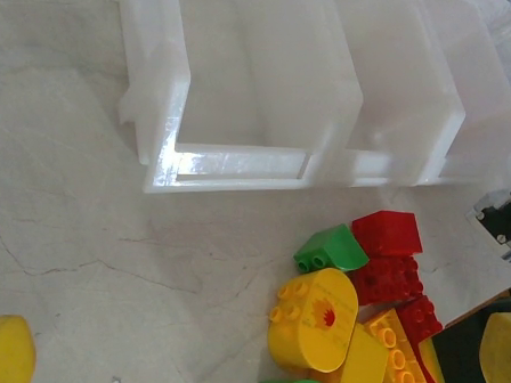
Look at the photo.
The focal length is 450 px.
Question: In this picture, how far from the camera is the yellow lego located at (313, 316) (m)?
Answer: 0.264m or so.

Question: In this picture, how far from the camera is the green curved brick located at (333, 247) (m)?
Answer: 0.292m or so.

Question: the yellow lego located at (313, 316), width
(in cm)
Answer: Just about 5.2cm.

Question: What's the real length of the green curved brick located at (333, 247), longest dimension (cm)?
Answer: Probably 4.3cm.

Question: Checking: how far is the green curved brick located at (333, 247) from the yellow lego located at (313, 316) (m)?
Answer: Just about 0.049m.

